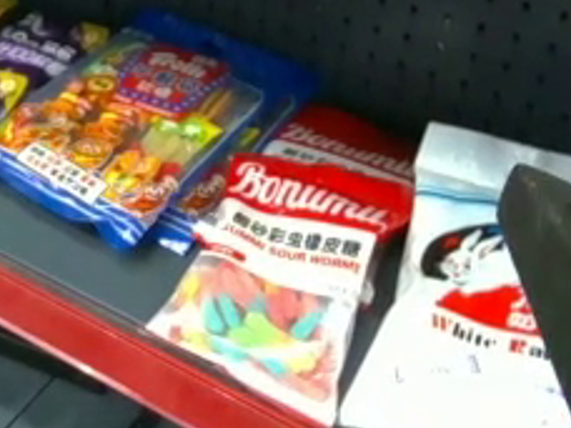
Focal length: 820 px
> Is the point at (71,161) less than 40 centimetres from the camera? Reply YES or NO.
NO.
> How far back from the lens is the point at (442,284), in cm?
53.3 centimetres.
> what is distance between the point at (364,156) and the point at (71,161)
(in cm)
22.7 centimetres.
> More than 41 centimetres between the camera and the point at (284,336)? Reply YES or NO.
YES.
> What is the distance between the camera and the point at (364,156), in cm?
66.7 centimetres.
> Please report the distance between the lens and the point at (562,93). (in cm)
64.8 centimetres.
